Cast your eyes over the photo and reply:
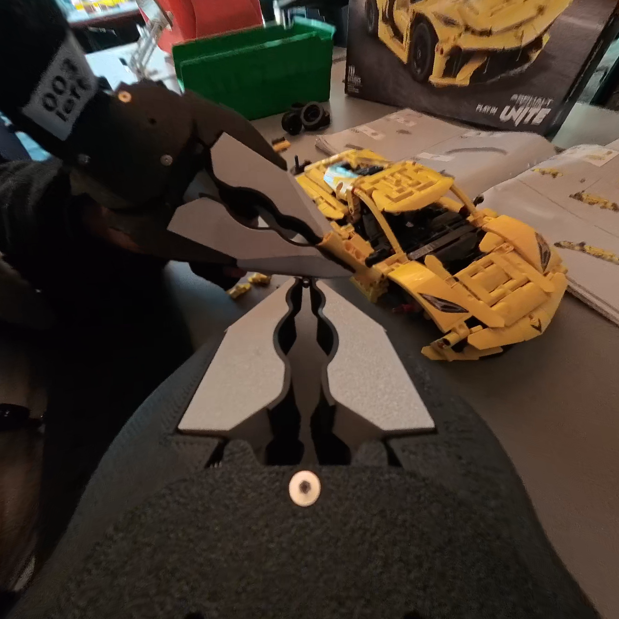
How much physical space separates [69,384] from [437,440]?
0.794 ft

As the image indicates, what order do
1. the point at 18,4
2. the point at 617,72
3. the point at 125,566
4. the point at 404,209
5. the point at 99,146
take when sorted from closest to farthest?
the point at 125,566 < the point at 18,4 < the point at 99,146 < the point at 404,209 < the point at 617,72

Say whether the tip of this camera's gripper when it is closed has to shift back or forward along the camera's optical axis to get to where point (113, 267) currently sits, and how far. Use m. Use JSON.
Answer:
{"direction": "forward", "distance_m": 0.093}

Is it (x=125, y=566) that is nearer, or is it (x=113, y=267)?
(x=125, y=566)

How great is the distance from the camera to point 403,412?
0.068m

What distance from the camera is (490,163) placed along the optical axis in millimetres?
305

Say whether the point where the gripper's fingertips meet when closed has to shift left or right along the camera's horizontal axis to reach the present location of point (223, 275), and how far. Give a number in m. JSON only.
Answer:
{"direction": "left", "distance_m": 0.055}

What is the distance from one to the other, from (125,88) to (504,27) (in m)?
0.464

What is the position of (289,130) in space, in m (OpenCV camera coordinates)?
(-0.035, -0.313, 0.453)

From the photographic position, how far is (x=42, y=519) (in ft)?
0.463

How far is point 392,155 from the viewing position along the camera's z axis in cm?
37.1

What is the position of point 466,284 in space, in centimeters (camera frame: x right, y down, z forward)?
(11.0, -1.8, 18.1)

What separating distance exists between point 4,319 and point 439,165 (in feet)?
1.539

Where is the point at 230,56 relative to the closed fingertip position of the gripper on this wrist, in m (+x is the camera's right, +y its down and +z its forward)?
(-0.129, -0.404, 0.278)

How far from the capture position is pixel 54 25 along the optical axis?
3.87 inches

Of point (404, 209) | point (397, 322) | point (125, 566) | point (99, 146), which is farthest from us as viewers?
point (397, 322)

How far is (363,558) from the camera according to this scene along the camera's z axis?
41 millimetres

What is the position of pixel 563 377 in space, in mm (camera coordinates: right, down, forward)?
(173, 46, 177)

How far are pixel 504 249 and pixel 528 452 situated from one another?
137 mm

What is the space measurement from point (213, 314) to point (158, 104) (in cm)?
15.3

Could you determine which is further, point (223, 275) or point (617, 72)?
point (617, 72)

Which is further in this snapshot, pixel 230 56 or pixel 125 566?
pixel 230 56

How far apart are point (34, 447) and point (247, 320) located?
0.209 m

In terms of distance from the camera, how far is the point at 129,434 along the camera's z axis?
0.063 metres

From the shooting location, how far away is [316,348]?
20.9 centimetres

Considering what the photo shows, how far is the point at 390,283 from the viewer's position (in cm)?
22.2

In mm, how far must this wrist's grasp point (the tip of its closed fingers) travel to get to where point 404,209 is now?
104
